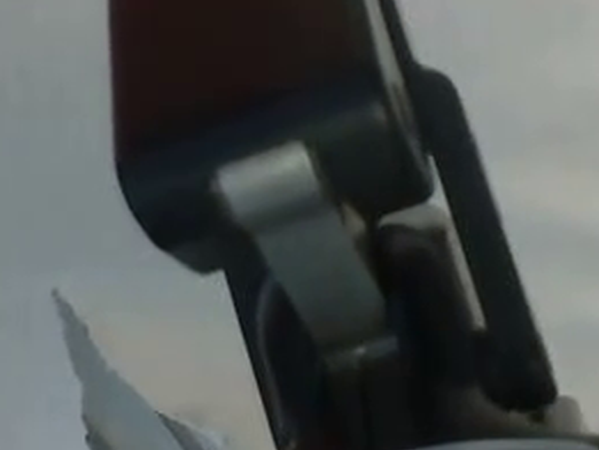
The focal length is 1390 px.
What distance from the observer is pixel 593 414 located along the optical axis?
73.8cm

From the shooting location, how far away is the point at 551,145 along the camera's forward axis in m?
0.611

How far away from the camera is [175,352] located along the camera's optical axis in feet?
2.176

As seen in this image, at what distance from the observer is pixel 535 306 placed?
0.678 meters

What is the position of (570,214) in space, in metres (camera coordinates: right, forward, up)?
(0.121, 0.640, 0.005)

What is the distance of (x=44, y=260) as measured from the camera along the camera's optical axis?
614 mm

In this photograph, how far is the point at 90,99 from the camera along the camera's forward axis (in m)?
0.562

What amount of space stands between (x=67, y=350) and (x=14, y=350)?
0.081 ft

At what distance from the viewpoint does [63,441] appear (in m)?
0.696

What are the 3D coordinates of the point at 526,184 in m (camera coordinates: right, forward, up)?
(0.100, 0.624, 0.018)

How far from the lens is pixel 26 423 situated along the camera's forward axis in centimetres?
68.4

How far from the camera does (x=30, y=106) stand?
0.559 m

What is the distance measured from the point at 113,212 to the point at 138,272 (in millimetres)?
38

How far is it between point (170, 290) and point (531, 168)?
0.557 ft

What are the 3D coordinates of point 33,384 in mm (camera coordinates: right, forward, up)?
(-129, 666, -77)
